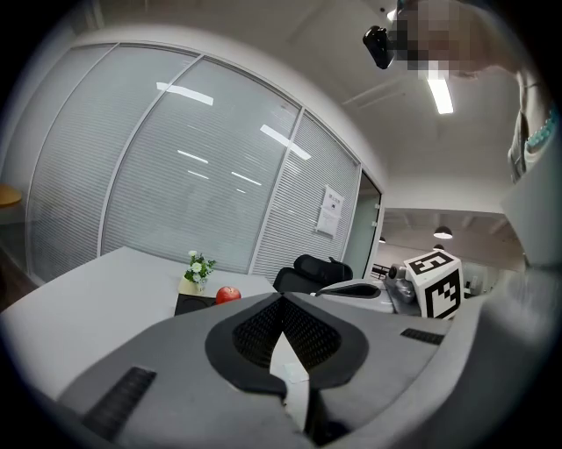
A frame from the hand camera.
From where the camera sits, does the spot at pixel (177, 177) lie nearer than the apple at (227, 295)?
No.

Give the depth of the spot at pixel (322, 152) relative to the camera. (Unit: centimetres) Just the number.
129.8

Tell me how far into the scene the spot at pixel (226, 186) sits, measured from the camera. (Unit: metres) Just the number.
0.866

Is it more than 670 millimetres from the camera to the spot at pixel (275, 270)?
Yes.

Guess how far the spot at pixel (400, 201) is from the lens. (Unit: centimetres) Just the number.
186.8

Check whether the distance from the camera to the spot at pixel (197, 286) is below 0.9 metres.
Yes.

